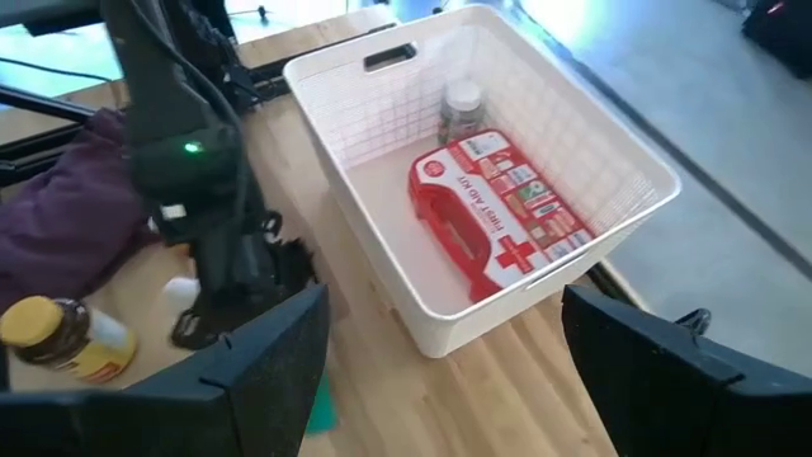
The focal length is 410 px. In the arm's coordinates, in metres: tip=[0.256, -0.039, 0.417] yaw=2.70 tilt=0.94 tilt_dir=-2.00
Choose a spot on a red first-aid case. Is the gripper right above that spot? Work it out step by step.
Red first-aid case: at (500, 217)
Going straight down, the gripper lands at: (434, 448)
Gap right in the image: about 0.093 m
Gap up in the image: about 0.261 m
Image right, in the arm's axes = (cos(yaw), sin(yaw)) = (cos(2.70), sin(2.70)) = (-0.904, 0.427)
Image up, in the arm's axes = (-sin(yaw), cos(yaw)) = (-0.427, -0.904)
Move = gap right * image right + gap up * image up = 0.093 * (-0.904, 0.427) + 0.261 * (-0.427, -0.904) = (-0.196, -0.196) m
Goal = tip + move = (0.256, -0.039) + (-0.196, -0.196) = (0.060, -0.235) m
Distance to move = sqrt((-0.196)^2 + (-0.196)^2) = 0.277 m
Lined up (within 0.02 m)? 0.277 >= 0.02, so no
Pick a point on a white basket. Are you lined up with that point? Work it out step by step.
White basket: at (596, 140)
Going straight down, the gripper lands at: (434, 448)
Gap right in the image: about 0.198 m
Gap up in the image: about 0.306 m
Image right, in the arm's axes = (cos(yaw), sin(yaw)) = (cos(2.70), sin(2.70)) = (-0.904, 0.427)
Image up, in the arm's axes = (-sin(yaw), cos(yaw)) = (-0.427, -0.904)
Move = gap right * image right + gap up * image up = 0.198 * (-0.904, 0.427) + 0.306 * (-0.427, -0.904) = (-0.310, -0.192) m
Goal = tip + move = (0.256, -0.039) + (-0.310, -0.192) = (-0.054, -0.231) m
Distance to move = sqrt((-0.310)^2 + (-0.192)^2) = 0.365 m
Lined up (within 0.02 m)? 0.365 >= 0.02, so no
